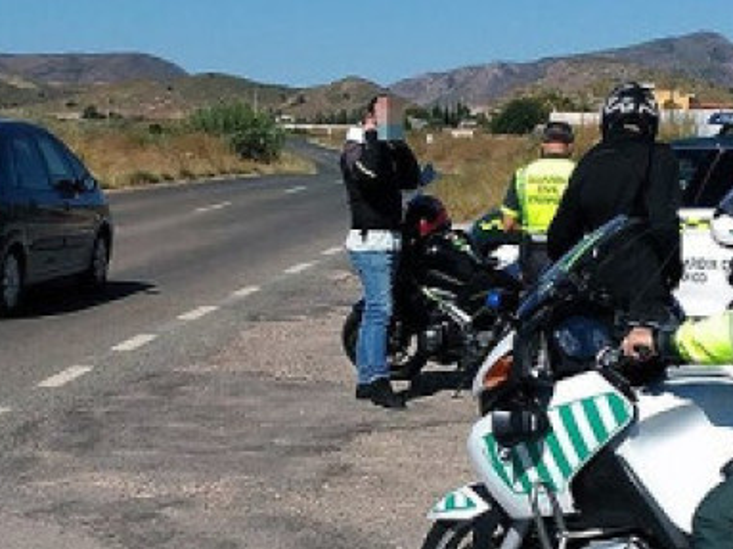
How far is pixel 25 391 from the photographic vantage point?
12.2m

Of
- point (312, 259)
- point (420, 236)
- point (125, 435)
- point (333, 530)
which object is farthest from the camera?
point (312, 259)

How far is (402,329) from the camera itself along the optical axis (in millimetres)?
12637

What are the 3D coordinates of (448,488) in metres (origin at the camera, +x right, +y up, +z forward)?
(0.36, -0.94, 9.15)

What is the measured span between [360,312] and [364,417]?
4.32ft

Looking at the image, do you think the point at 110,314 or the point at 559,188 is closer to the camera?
the point at 559,188

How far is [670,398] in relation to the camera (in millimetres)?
5545

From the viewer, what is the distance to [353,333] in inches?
513

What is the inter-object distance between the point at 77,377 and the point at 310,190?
3620cm

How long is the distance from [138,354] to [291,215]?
21.2 metres

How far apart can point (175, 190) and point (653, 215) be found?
38602mm

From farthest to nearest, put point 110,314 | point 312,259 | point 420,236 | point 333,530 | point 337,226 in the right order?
point 337,226 > point 312,259 > point 110,314 > point 420,236 > point 333,530

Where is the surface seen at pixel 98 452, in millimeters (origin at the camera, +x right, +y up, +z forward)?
(-1291, -857, 10012)

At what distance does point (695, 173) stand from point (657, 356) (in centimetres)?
746

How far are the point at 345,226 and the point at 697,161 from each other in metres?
18.9

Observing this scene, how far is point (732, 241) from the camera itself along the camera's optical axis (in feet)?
17.8

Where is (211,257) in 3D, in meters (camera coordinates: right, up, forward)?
(-1.81, 0.20, 24.28)

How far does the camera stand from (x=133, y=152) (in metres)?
66.2

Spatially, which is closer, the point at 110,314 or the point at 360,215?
the point at 360,215

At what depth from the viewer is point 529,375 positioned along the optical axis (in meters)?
5.75

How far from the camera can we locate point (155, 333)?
15490 millimetres

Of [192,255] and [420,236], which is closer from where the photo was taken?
[420,236]

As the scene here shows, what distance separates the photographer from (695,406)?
553cm
